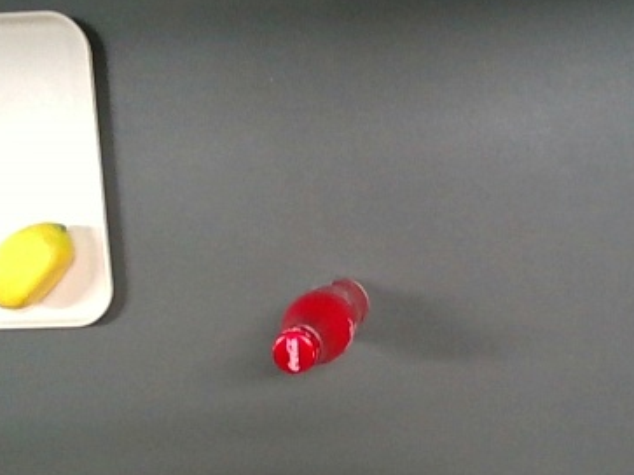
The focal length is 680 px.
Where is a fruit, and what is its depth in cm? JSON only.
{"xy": [34, 257], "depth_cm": 54.8}
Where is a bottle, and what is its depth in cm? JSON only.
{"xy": [320, 323], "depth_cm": 44.4}
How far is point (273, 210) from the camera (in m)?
0.582
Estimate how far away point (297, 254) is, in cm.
58.7
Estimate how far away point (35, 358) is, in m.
0.606
